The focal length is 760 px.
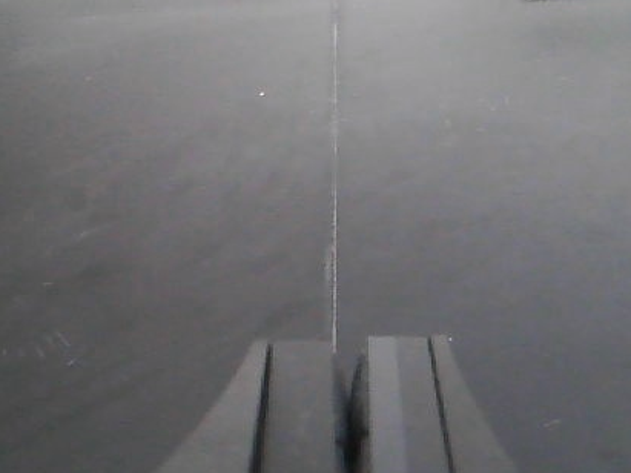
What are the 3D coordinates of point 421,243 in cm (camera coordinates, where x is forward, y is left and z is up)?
(36.0, -5.1, -0.3)

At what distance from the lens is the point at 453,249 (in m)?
0.353

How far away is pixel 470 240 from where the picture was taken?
1.176 ft

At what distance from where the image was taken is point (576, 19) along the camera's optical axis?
54.9cm

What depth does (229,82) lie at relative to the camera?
1.708 ft

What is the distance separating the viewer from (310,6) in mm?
619

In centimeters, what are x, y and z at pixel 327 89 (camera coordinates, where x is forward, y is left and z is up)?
(49.6, -0.8, 9.7)

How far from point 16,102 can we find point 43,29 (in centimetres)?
13.2

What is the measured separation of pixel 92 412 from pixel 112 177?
17.1 centimetres

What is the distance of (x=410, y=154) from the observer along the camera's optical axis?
1.387 feet

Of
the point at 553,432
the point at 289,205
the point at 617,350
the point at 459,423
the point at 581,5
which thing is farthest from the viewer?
the point at 581,5

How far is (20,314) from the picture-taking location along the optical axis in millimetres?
350

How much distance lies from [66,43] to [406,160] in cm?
32.3

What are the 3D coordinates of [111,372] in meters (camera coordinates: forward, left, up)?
(0.316, 0.083, -0.055)

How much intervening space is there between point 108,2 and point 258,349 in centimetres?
62.5

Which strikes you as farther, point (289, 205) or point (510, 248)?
point (289, 205)

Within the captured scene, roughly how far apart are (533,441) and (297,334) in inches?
4.10

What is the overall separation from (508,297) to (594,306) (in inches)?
1.39

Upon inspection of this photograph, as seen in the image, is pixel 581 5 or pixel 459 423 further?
pixel 581 5

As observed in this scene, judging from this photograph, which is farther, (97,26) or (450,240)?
(97,26)

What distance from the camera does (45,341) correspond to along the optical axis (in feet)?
1.096

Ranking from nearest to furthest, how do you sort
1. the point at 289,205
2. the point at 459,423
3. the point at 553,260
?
the point at 459,423
the point at 553,260
the point at 289,205

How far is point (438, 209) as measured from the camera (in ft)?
1.247
